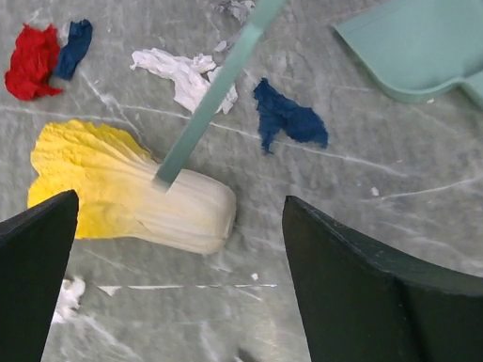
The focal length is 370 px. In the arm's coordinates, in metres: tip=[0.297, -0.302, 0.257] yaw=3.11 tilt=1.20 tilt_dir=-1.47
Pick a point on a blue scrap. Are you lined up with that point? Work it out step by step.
Blue scrap: pixel (73, 52)
Where the gripper would land if lowered vertically: (266, 245)
Error right in the picture ≈ -0.243 m
Error up in the picture ≈ 0.253 m
Picture right, in the arm's axes = (cos(yaw), sin(yaw)) = (cos(3.11), sin(3.11)) = (-1.000, 0.032)
Picture up, in the arm's axes = (-sin(yaw), cos(yaw)) = (-0.032, -1.000)
Move = error right * picture right + error up * picture up = -0.243 * (-1.000, 0.032) + 0.253 * (-0.032, -1.000) = (0.235, -0.261) m
Target = tip + move = (0.297, -0.302) + (0.235, -0.261) = (0.532, -0.563) m
Distance to move = sqrt(0.235^2 + (-0.261)^2) = 0.351 m
Lined up (within 0.02 m)? 0.351 >= 0.02, so no
